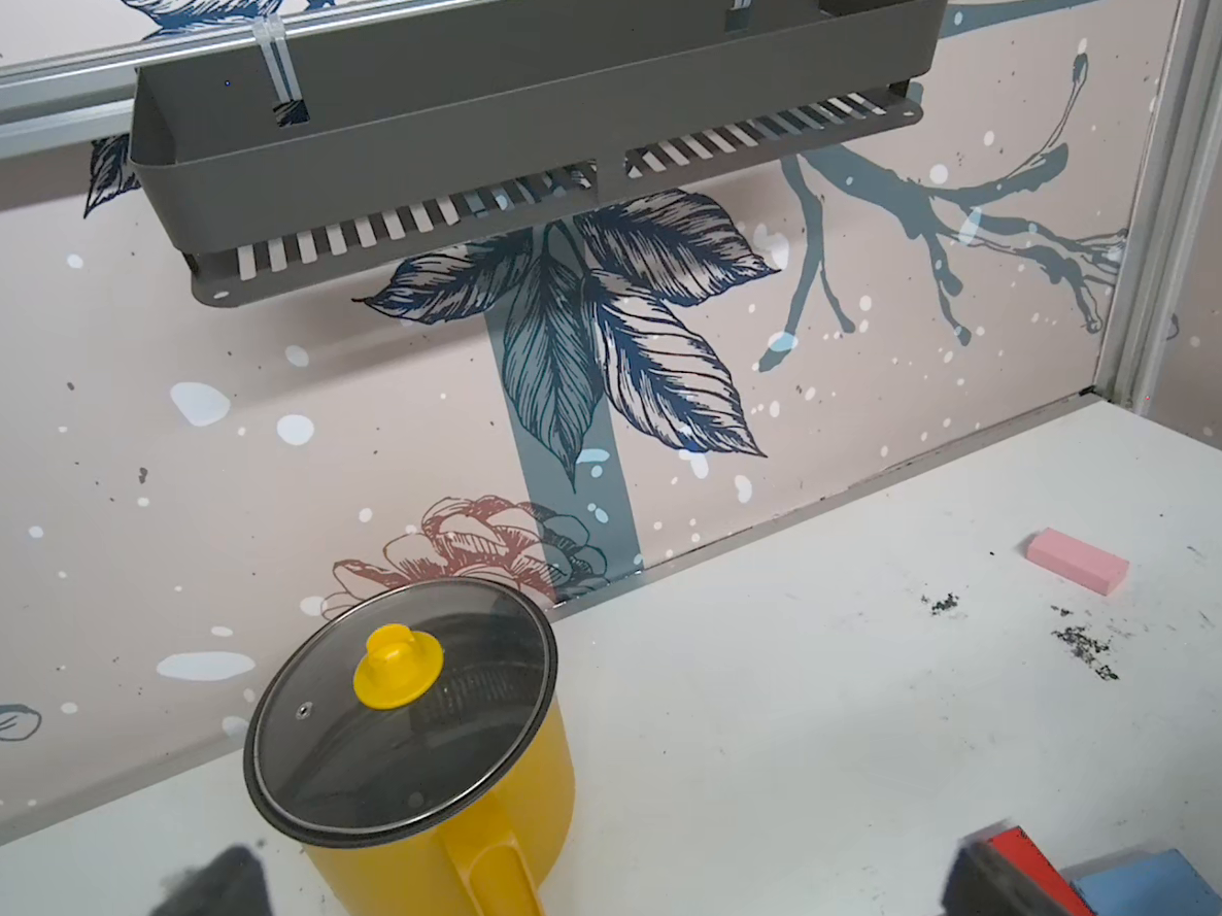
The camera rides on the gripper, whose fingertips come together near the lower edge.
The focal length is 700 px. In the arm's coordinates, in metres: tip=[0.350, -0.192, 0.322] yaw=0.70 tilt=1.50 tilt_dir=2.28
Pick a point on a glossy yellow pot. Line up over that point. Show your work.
Glossy yellow pot: at (441, 873)
Where the gripper would land: below the image
Gap right in the image ≈ -0.112 m
Gap up in the image ≈ 0.145 m
Image right, in the arm's axes = (cos(yaw), sin(yaw)) = (cos(0.70), sin(0.70)) = (0.765, 0.644)
Image up, in the arm's axes = (-sin(yaw), cos(yaw)) = (-0.644, 0.765)
Move = gap right × image right + gap up × image up = -0.112 × (0.765, 0.644) + 0.145 × (-0.644, 0.765) = (-0.179, 0.039) m
Goal = tip + move = (0.350, -0.192) + (-0.179, 0.039) = (0.171, -0.153) m
Distance to move = √((-0.179)² + 0.039²) = 0.183 m
Already lined up (within 0.02 m)? 0.183 ≥ 0.02, so no
